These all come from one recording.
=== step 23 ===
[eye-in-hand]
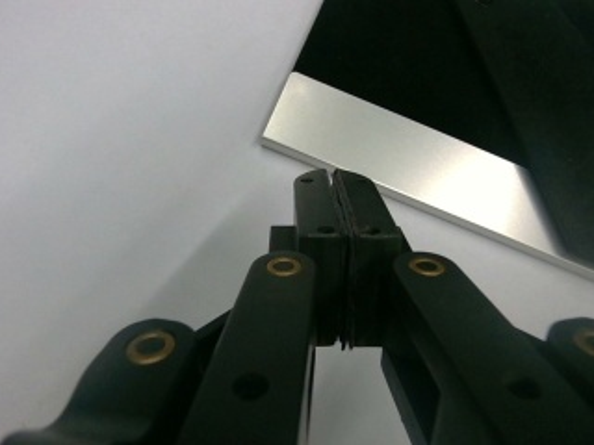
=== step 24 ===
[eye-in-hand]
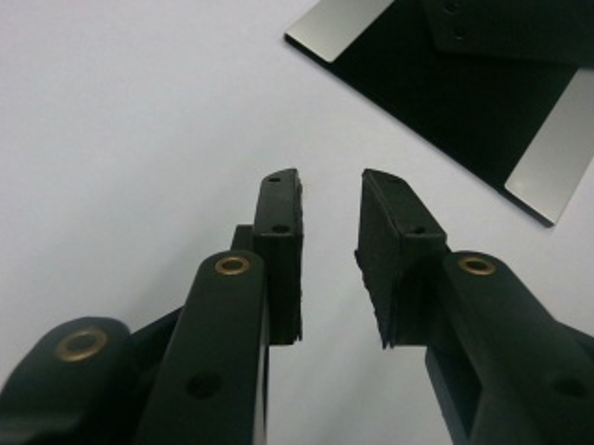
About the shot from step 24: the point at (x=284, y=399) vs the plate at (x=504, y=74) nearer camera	The point at (x=284, y=399).
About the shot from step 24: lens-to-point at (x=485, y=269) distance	0.076 meters.
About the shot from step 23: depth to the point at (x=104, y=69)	0.140 meters.
